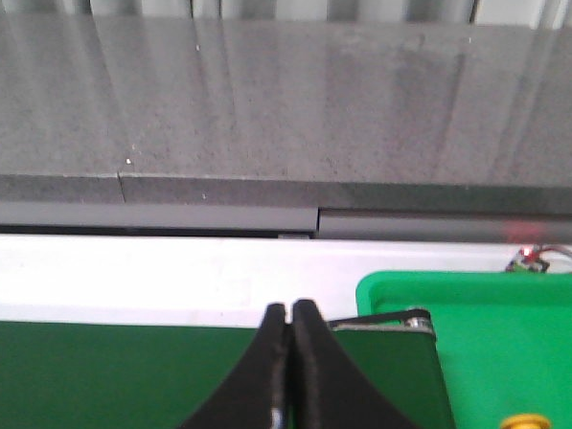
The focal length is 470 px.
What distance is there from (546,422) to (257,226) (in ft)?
1.127

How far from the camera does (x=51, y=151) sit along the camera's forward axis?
553 mm

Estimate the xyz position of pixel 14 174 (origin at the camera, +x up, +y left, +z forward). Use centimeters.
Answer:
(4.3, 29.3, 51.6)

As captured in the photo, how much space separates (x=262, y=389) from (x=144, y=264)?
49.0 cm

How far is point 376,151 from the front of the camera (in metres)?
0.565

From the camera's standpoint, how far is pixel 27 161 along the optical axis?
53.5 cm

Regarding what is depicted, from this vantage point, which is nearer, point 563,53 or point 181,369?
point 181,369

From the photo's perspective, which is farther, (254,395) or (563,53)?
(563,53)

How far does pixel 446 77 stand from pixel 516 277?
0.395 m

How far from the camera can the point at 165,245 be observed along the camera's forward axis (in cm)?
56.5

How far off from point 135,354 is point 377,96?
0.496 meters

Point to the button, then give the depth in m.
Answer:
(523, 428), 0.364 m

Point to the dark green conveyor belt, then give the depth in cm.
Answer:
[112,383], 35.0 cm

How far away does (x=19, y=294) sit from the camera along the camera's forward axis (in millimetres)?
502

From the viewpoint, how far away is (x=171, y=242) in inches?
22.42

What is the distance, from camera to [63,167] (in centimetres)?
52.7

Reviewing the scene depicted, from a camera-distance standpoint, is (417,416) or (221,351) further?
(221,351)

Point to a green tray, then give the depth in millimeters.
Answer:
(494, 346), 458 millimeters

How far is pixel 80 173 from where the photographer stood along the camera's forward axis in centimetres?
51.8

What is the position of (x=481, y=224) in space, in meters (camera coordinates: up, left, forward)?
(-0.012, -0.231, 0.559)
